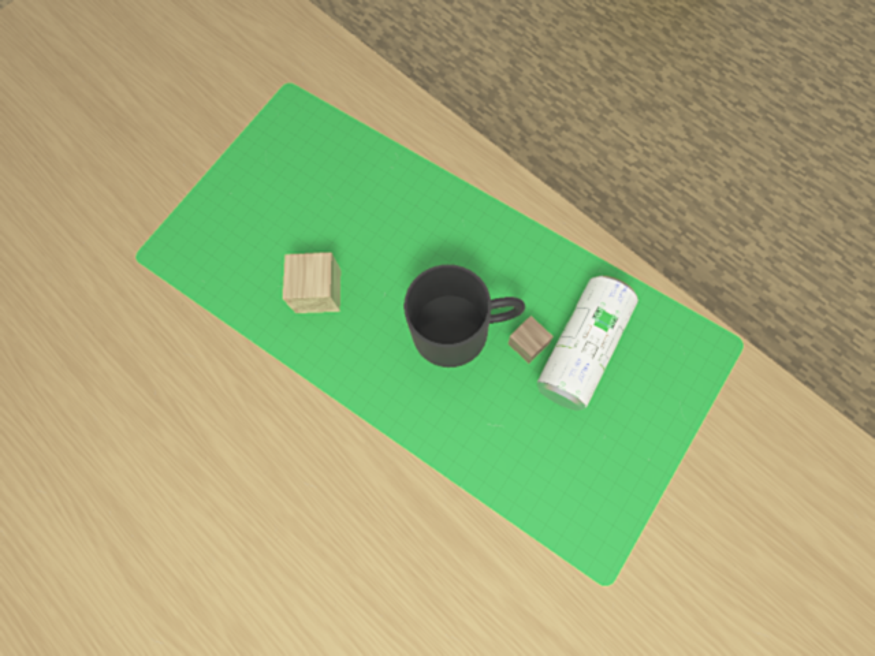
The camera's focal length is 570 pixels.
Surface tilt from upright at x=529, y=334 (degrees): 90 deg
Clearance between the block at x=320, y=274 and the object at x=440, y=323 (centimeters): 8.2 cm
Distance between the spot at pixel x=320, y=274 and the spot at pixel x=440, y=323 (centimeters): 13.8 cm
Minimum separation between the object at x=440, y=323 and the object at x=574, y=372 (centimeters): 4.6 cm
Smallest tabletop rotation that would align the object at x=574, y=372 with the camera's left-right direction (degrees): 61 deg
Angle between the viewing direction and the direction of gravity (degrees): 17 deg
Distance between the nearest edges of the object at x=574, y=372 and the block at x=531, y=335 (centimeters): 0.7 cm
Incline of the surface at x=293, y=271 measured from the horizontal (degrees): 0 deg
